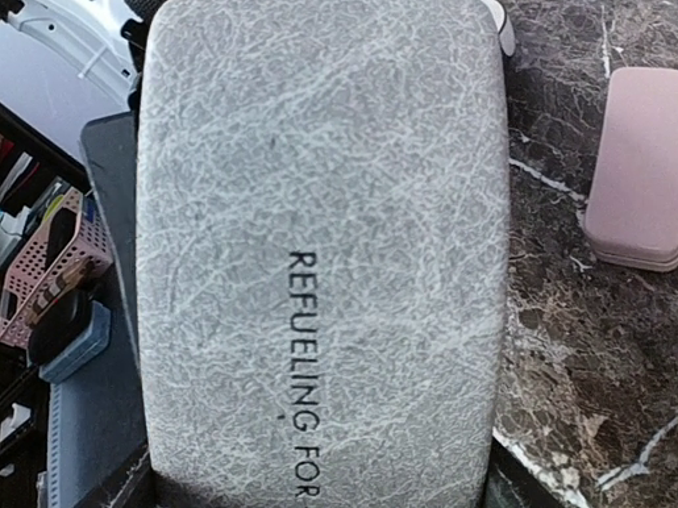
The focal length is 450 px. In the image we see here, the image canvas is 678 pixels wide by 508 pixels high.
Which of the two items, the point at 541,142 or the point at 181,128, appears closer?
the point at 181,128

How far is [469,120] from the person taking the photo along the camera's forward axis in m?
0.074

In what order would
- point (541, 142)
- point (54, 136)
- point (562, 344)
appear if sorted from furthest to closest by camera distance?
point (54, 136), point (541, 142), point (562, 344)

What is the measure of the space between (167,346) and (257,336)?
17mm

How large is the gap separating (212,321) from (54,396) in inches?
26.73

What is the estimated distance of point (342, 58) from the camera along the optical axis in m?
0.072

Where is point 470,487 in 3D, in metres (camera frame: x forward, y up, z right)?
(0.079, -0.046, 0.026)

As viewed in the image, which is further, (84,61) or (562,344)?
(84,61)

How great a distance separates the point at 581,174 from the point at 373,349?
1.008 ft

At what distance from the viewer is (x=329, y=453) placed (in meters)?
0.078

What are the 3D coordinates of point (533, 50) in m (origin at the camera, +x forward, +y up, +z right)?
(0.396, 0.202, 0.200)

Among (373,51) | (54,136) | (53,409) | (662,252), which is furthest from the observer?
(54,136)

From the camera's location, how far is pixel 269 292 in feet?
0.251

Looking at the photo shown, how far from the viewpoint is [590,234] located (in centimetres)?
26.0

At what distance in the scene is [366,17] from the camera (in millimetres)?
71

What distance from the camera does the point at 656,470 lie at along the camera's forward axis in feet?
0.643

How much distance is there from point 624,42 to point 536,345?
11.82 inches

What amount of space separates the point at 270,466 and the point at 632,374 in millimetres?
248

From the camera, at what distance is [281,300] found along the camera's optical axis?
77mm

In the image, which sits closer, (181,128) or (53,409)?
(181,128)

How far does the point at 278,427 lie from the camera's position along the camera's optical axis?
7.8cm

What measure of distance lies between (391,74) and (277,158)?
0.96 inches

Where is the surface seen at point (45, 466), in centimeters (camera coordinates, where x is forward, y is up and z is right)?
(51.6, -32.0, -42.5)
